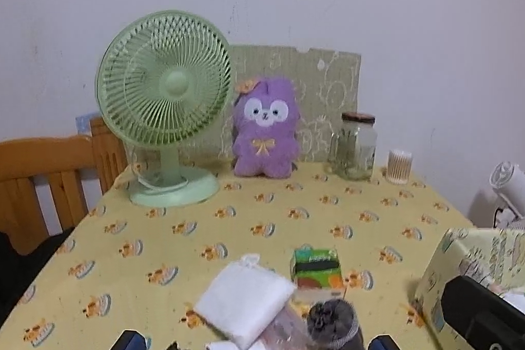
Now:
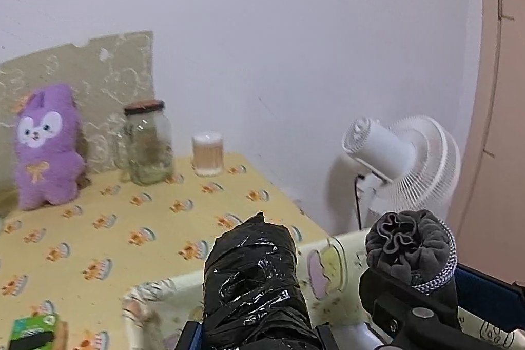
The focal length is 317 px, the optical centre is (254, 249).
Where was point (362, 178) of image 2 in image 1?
[500, 211]
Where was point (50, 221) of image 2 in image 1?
[273, 189]
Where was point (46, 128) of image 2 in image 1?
[275, 112]
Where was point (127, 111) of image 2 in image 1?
[344, 117]
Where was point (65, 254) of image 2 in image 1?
[305, 215]
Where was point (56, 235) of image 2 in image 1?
[286, 200]
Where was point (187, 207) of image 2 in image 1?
[393, 203]
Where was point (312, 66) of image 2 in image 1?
[472, 110]
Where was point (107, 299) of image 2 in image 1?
[360, 252]
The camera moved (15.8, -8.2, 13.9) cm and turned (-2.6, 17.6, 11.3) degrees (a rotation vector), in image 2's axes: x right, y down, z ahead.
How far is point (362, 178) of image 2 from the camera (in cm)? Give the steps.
In image 1: (500, 211)
Lens distortion: too large to triangulate
Estimated depth: about 68.3 cm
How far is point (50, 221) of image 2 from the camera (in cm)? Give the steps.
In image 1: (273, 189)
Lens distortion: too large to triangulate
Estimated depth: about 42.6 cm
